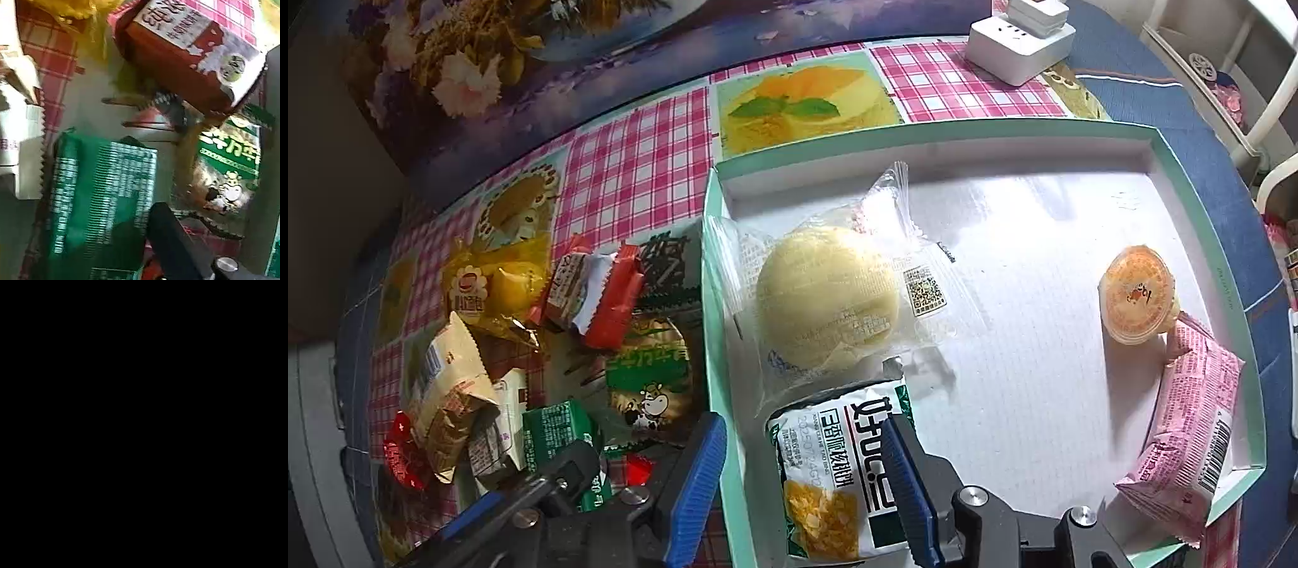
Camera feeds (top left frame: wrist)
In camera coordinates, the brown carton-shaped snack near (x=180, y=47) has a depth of 0.13 meters.
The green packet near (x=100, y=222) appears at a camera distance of 0.11 meters.
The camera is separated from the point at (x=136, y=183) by 0.12 meters.
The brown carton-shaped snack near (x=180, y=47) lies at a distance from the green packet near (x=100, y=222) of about 0.08 meters.
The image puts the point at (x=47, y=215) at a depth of 0.11 meters.
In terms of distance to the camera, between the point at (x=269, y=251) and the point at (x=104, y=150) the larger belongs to the point at (x=269, y=251).
